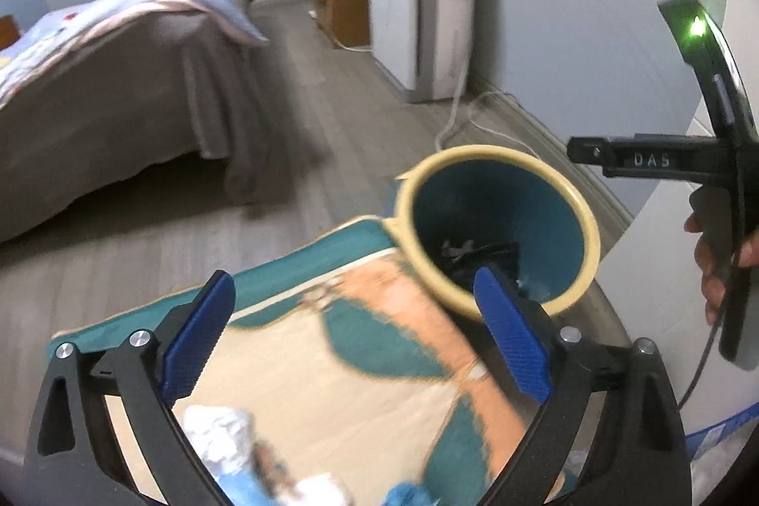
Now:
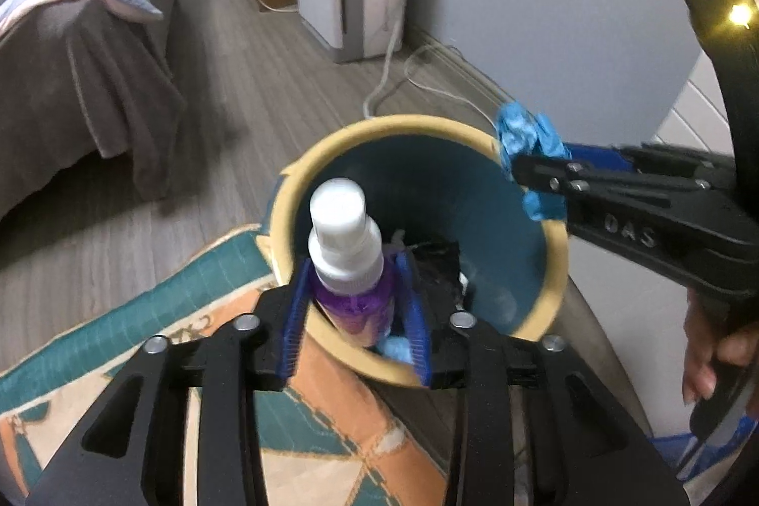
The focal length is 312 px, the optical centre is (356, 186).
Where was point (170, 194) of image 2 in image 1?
[258, 201]
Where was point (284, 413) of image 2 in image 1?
[401, 349]
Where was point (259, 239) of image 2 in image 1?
[386, 221]
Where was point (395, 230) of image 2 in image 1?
[466, 239]
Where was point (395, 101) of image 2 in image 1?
[460, 140]
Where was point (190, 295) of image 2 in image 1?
[325, 260]
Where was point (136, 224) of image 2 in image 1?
[223, 223]
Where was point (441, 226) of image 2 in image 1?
[503, 238]
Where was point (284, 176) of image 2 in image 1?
[401, 180]
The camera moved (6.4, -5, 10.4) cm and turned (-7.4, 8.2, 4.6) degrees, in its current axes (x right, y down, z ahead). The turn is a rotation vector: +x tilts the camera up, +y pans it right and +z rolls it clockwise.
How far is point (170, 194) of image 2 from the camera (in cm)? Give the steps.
In image 1: (258, 201)
Lens distortion: too large to triangulate
Estimated depth ~ 59.3 cm
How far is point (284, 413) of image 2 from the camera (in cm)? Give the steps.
In image 1: (401, 349)
Lens distortion: too large to triangulate
Estimated depth ~ 17.5 cm
